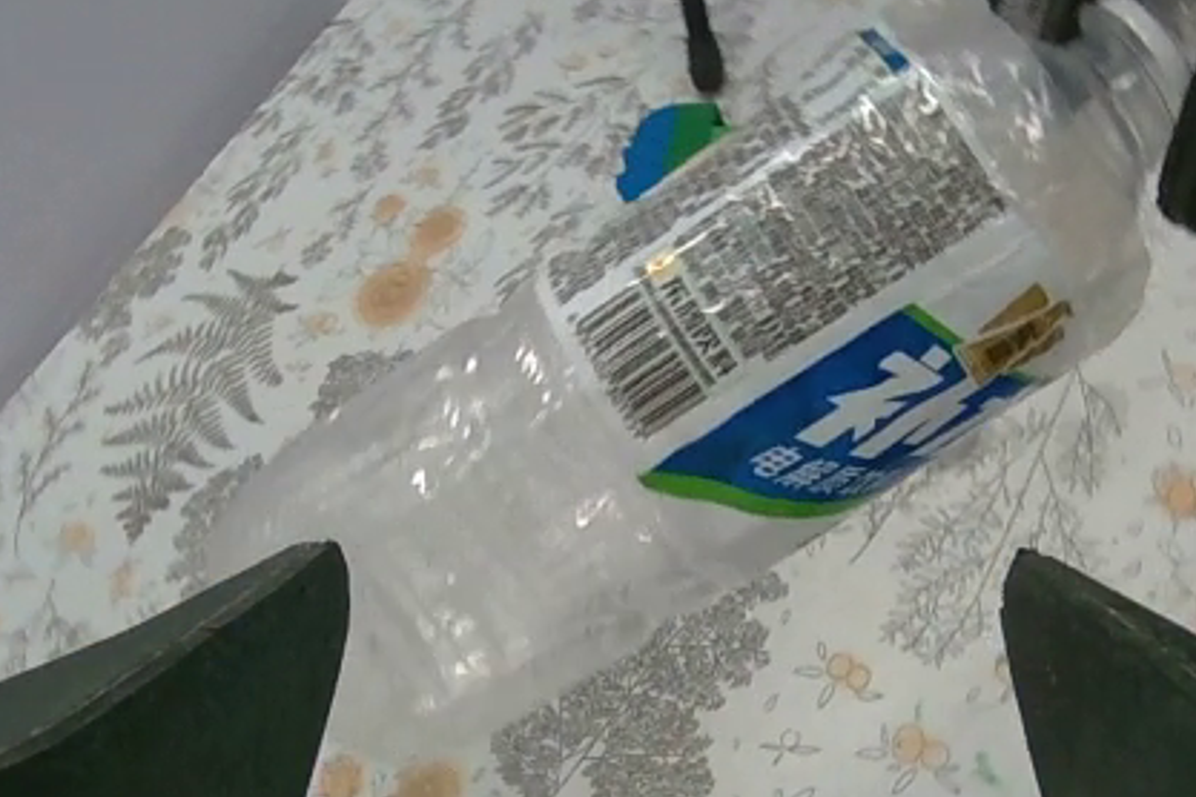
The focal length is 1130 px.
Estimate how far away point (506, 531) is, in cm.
18.7
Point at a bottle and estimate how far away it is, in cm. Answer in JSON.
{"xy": [902, 250], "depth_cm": 16.1}
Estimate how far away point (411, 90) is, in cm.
63.1
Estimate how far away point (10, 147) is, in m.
0.574
